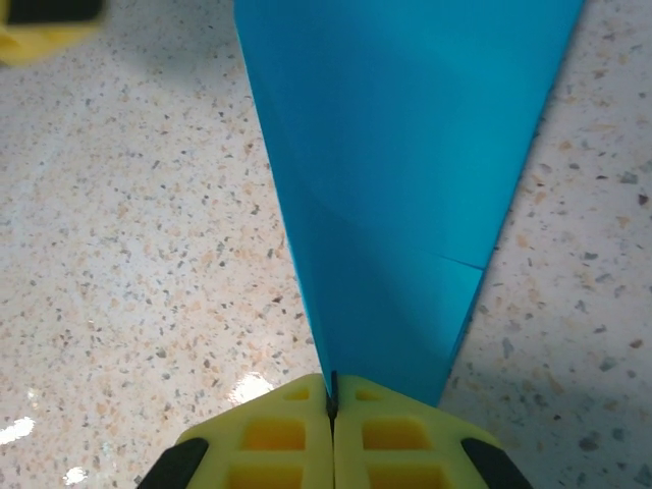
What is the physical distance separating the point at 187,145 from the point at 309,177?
0.200ft

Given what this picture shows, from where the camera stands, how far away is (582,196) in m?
0.093

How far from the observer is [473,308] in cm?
9.8

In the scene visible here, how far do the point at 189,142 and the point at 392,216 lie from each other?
0.093 m

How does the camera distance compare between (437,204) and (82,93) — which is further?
(82,93)

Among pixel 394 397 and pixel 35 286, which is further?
pixel 35 286

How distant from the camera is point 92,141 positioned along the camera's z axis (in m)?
0.189

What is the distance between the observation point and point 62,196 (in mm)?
188

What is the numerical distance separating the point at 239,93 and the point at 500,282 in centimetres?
11.7

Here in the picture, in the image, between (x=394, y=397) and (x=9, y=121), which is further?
(x=9, y=121)

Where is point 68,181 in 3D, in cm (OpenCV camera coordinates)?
(-12.4, -3.2, 18.9)

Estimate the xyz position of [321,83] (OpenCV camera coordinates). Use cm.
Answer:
(-0.2, -5.6, 13.6)

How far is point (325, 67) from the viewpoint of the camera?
13.6 centimetres

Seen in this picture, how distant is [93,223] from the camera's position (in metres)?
0.172

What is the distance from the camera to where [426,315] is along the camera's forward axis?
0.330 feet

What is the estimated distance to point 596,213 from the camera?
0.091 meters

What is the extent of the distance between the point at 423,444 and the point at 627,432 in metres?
0.046
